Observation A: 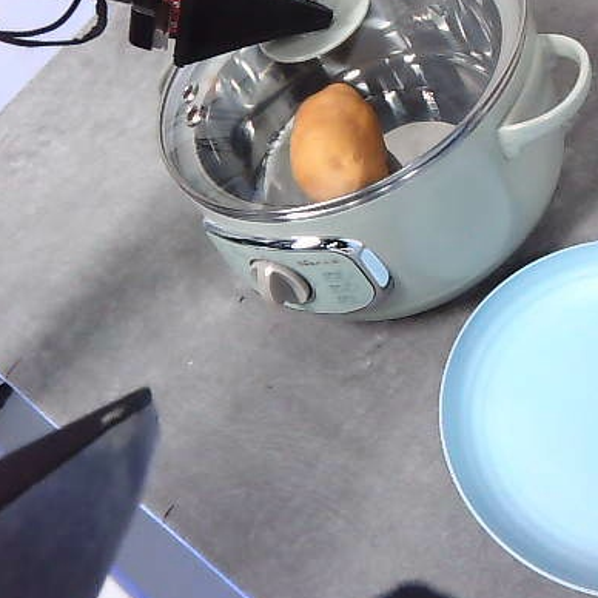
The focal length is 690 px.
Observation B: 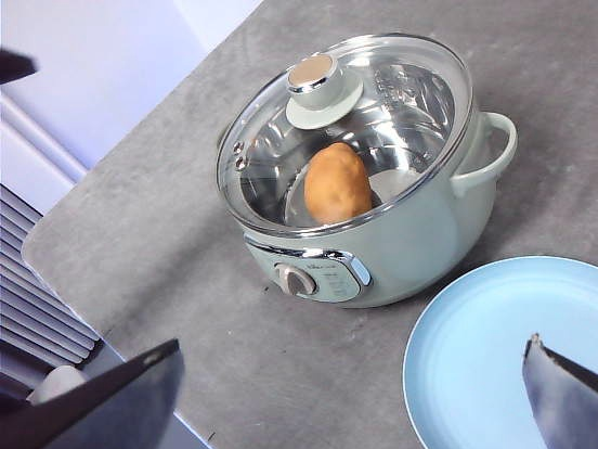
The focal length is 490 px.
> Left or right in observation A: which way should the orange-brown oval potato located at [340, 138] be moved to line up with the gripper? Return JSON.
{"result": "right"}
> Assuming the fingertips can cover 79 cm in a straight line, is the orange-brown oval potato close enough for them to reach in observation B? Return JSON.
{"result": true}
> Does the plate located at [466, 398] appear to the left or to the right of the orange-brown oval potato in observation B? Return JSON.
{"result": "right"}
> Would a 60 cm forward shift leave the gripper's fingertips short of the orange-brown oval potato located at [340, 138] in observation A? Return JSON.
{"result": false}
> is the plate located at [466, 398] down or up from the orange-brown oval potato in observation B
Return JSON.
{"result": "down"}
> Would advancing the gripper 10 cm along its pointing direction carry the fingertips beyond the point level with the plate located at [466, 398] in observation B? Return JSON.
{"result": false}
